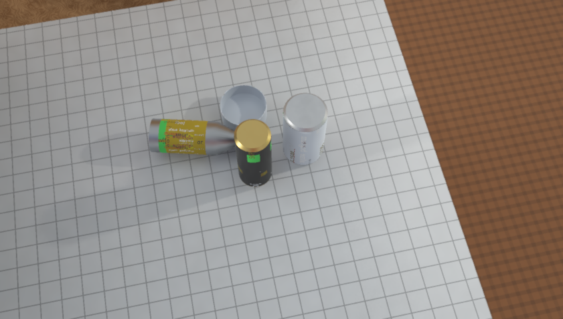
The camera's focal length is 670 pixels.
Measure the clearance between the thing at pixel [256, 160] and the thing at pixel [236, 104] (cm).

4.3 cm

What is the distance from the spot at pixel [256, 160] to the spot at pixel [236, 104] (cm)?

17.8 cm

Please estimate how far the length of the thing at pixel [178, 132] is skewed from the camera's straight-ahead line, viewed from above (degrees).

87°

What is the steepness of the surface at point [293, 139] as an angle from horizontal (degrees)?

90°

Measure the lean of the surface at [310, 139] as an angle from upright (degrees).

0°

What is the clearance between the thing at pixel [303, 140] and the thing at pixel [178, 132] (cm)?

6.0 cm

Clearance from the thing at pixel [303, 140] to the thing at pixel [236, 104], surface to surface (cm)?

4.4 cm

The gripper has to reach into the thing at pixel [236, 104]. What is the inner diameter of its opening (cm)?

7.3 cm

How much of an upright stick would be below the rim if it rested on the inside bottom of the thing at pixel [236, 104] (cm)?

2.5 cm

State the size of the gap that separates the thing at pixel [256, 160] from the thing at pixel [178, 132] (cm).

0.8 cm

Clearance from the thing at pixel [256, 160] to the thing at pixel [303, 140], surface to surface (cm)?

2.9 cm

